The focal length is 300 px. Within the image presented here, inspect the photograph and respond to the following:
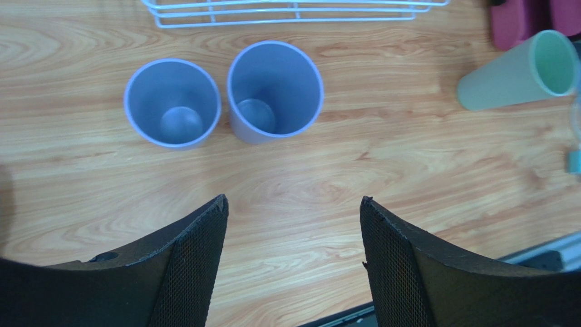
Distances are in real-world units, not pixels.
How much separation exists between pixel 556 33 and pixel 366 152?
11.37 inches

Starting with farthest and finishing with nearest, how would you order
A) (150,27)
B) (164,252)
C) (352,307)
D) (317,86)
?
(352,307), (150,27), (317,86), (164,252)

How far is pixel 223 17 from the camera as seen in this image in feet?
1.248

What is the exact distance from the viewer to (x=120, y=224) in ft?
1.073

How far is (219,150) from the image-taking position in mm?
366

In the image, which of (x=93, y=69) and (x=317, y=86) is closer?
(x=317, y=86)

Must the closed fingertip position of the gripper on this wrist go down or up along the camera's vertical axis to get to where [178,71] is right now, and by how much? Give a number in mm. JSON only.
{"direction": "up", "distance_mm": 107}

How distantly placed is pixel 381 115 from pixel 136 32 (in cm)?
34.3

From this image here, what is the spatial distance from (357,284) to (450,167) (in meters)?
0.240

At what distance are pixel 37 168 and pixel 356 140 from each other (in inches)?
15.04

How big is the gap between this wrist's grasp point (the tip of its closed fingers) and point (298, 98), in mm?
186

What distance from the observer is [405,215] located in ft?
1.446

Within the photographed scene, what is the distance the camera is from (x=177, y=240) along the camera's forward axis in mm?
88

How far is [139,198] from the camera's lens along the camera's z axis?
33.5 cm

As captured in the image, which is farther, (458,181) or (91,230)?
(458,181)

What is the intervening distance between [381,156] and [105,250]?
373mm

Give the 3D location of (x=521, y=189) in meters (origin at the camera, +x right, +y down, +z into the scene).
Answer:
(0.403, 0.041, 0.518)

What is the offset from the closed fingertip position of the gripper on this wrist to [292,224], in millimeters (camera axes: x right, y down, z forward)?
(-1, 57, 238)

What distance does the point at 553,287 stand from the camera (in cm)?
4.1

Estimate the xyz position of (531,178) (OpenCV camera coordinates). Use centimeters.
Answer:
(42.9, 2.2, 52.8)

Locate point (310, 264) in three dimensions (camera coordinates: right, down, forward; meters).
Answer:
(0.021, 0.130, 0.390)

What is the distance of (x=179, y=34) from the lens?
0.363 meters

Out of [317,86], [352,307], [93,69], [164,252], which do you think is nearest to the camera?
[164,252]

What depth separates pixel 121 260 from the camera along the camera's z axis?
7.1cm

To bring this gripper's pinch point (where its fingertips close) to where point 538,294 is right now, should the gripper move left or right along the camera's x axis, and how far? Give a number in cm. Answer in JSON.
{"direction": "right", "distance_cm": 3.7}

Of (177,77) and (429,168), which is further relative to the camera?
(429,168)

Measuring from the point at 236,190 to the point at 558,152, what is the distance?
1.998 ft
